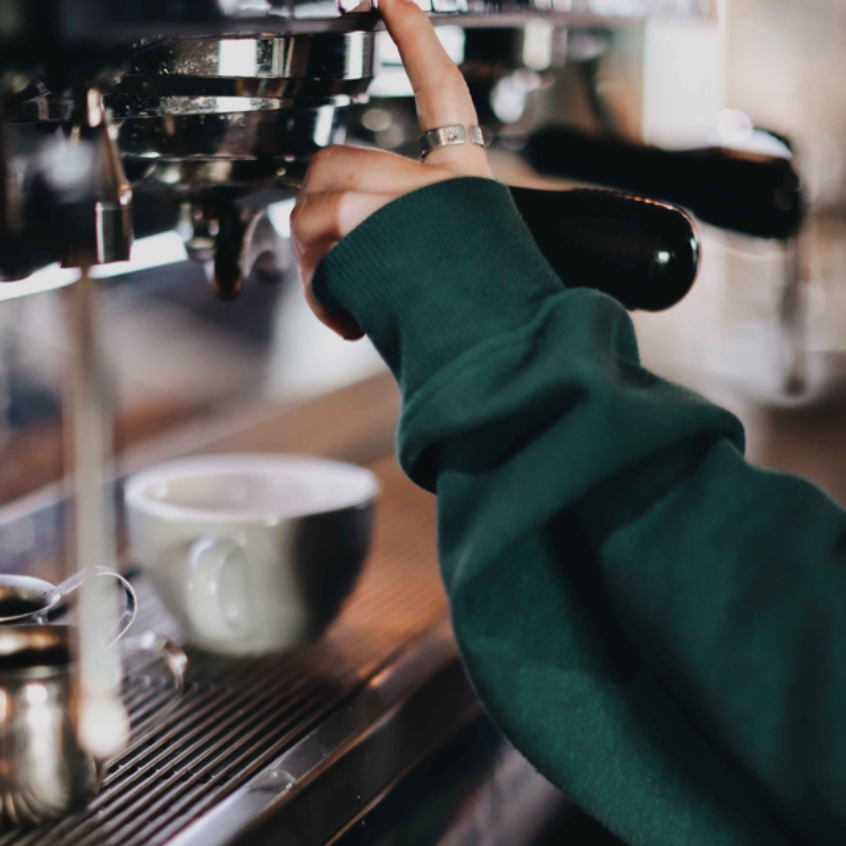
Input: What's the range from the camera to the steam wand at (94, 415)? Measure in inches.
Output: Maybe 19.5 inches.
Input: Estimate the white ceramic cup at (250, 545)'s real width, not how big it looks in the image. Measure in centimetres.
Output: I'd estimate 10.0 centimetres.
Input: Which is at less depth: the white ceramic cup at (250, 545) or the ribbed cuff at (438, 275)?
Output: The ribbed cuff is nearer.
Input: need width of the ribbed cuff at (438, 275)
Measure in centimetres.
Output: That'd be about 7.2 centimetres.
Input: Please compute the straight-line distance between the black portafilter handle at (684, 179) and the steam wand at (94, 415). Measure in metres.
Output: Looks like 0.413 metres.
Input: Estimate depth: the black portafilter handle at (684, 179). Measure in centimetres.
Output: Approximately 82.3 centimetres.
